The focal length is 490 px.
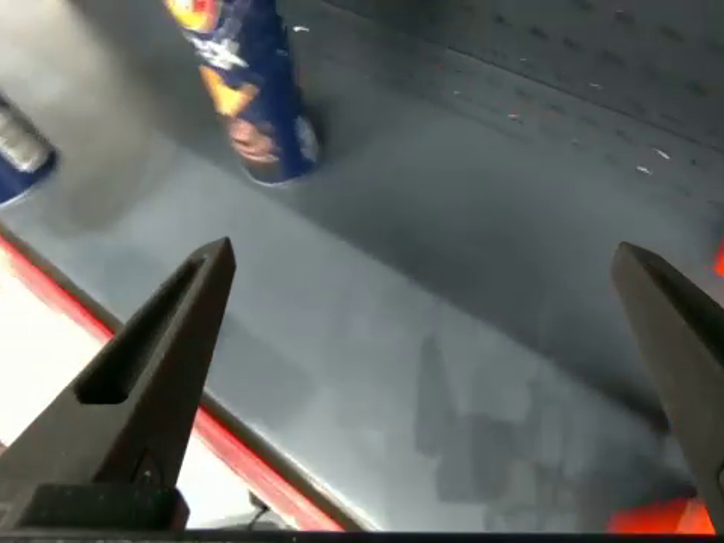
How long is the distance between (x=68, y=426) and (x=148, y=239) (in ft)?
1.122

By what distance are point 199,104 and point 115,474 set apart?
0.439 metres

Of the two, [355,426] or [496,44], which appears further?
[496,44]

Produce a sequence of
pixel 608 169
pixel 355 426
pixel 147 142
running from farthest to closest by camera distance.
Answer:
pixel 147 142
pixel 608 169
pixel 355 426

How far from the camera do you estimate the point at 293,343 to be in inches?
13.15

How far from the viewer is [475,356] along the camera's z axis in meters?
0.315

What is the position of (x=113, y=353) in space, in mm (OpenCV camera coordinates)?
(-43, 14, 87)

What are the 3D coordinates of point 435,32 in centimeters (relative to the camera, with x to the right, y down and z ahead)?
(6.4, -20.9, 42.5)

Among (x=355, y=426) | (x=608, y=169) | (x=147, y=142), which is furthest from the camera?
(x=147, y=142)

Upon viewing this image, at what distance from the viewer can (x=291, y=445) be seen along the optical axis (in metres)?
0.301

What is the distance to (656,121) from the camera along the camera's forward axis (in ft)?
1.188

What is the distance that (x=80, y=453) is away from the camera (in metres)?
0.069

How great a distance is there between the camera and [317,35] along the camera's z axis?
472 millimetres

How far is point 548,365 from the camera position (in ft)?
1.007

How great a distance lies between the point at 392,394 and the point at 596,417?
12.4cm

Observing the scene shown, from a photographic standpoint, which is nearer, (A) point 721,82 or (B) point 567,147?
(A) point 721,82

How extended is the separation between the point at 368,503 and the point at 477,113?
0.310 metres

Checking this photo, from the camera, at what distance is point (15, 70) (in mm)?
524

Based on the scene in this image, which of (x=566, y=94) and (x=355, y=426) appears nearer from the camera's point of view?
(x=355, y=426)

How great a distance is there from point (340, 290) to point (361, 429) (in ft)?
0.318

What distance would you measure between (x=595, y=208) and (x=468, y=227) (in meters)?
0.097

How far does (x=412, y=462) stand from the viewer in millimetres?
288

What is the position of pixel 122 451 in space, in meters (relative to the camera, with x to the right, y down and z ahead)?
(-0.034, 0.026, 0.073)
